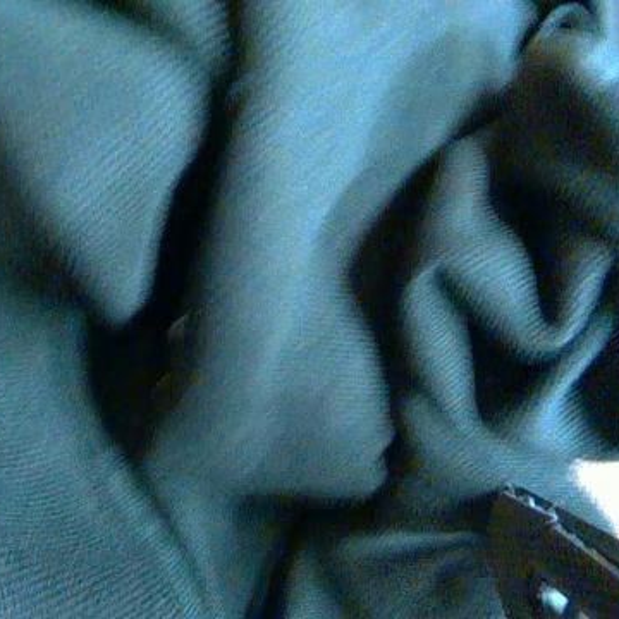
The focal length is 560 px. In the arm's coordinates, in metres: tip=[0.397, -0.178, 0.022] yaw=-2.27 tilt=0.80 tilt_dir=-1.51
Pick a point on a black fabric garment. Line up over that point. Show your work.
Black fabric garment: pixel (78, 341)
Where the gripper would land: (210, 503)
Error right in the image ≈ -0.022 m
Error up in the image ≈ 0.029 m
Image right, in the arm's axes = (cos(yaw), sin(yaw)) = (cos(-2.27), sin(-2.27)) = (-0.644, -0.765)
Image up, in the arm's axes = (-sin(yaw), cos(yaw)) = (0.765, -0.644)
Move = error right · image right + error up · image up = -0.022 · (-0.644, -0.765) + 0.029 · (0.765, -0.644) = (0.036, -0.002) m
New position = tip + move = (0.397, -0.178) + (0.036, -0.002) = (0.433, -0.180) m
Length of the move = √(0.036² + (-0.002)²) = 0.036 m
Already lined up (within 0.02 m)? 0.036 ≥ 0.02, so no
